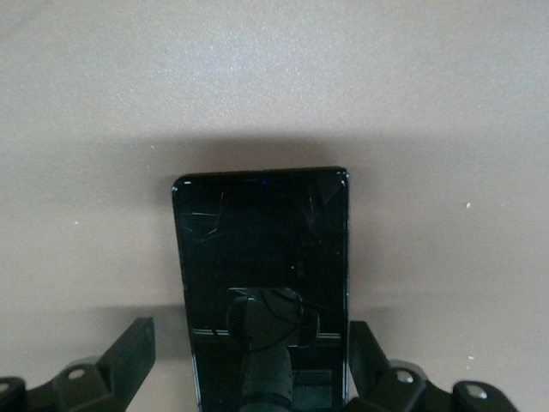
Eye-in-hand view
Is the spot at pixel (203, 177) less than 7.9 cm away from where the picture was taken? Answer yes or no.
No
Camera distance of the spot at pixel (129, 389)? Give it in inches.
4.9 in
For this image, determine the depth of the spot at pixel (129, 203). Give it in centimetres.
14.1 cm
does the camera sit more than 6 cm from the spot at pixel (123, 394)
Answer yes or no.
Yes
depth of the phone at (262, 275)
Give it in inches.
5.3 in
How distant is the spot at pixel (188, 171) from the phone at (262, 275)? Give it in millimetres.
53 mm
